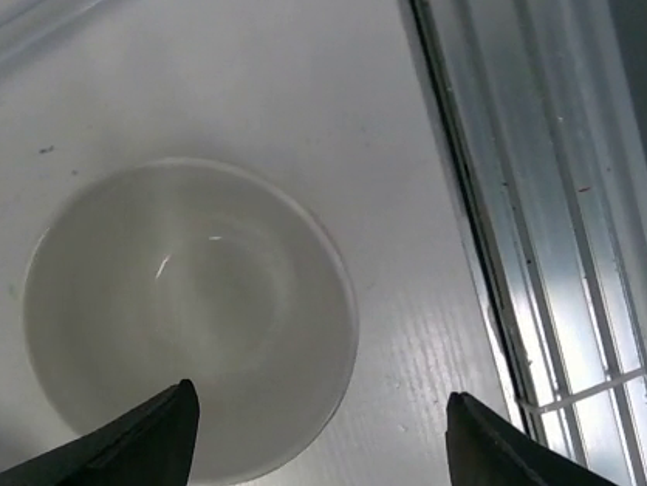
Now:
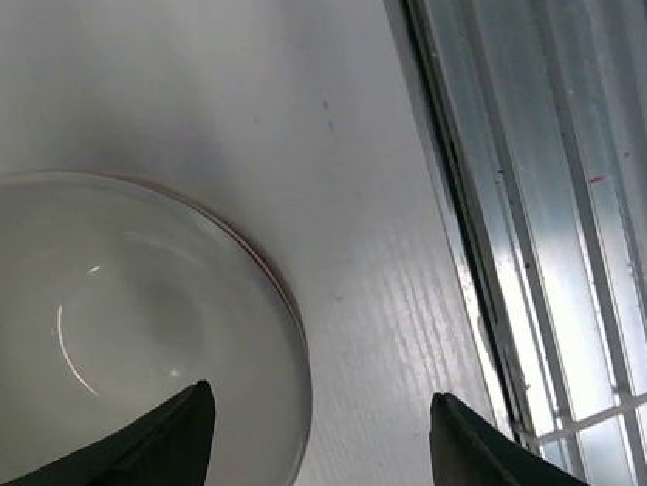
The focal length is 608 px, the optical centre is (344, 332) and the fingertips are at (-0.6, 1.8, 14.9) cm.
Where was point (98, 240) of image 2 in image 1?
[191, 222]
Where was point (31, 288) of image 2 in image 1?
[138, 257]
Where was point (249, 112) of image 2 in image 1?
[303, 133]
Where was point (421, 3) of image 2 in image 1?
[439, 49]
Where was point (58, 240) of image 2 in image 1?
[161, 220]
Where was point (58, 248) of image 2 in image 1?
[160, 227]
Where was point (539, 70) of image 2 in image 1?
[535, 102]
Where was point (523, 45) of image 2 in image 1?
[522, 82]
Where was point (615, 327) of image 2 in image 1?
[604, 314]
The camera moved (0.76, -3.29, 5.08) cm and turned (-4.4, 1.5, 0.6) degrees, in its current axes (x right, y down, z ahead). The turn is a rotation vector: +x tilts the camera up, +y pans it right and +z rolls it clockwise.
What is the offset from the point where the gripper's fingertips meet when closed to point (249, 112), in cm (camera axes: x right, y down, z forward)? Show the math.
In image 1: (303, 133)
Lens distortion: small
Without the rotation = (303, 133) rotated by (4.4, -1.5, -0.6) degrees = (283, 80)
Disparity in x = 283 - 249 = 34 px
Pixels from centre = 283 - 344 = -61 px
Depth = (focal length · move right - pixels from centre · move ahead) / disparity = (608 · 0.76 - (-61) · 5.08) / 34 = (462.08 - (-309.88)) / 34 = 771.96 / 34 = 22.7 cm
Right of the camera = (x - centre x) · depth / focal length = (249 - 344) · 22.7 / 608 = -3.5 cm
Down from the camera = (y - centre y) · depth / focal length = (112 - 332) · 22.7 / 608 = -8.2 cm
Offset = (right, down, depth) - fingertips = (-3.5, -8.2, 22.7) - (-0.6, 1.8, 14.9) = (-2.9, -10.0, 7.8) cm
Would closing now pinch that exact spot? no
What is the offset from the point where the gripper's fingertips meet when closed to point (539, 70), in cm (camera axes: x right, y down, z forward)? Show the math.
In image 1: (535, 102)
Lens distortion: small
Without the rotation = (535, 102) rotated by (4.4, -1.5, -0.6) degrees = (521, 47)
Disparity in y = 47 - 70 = -23 px
Pixels from centre = 47 - 332 = -285 px
Depth = (focal length · move down - pixels from centre · move ahead) / disparity = (608 · (-3.29) - (-285) · 5.08) / (-23) = (-2000.32 - (-1447.8)) / (-23) = -552.52 / (-23) = 24.0 cm
Right of the camera = (x - centre x) · depth / focal length = (539 - 344) · 24.0 / 608 = 7.7 cm
Down from the camera = (y - centre y) · depth / focal length = (70 - 332) · 24.0 / 608 = -10.3 cm
Offset = (right, down, depth) - fingertips = (7.7, -10.3, 24.0) - (-0.6, 1.8, 14.9) = (8.3, -12.1, 9.1) cm
Would closing now pinch that exact spot? no
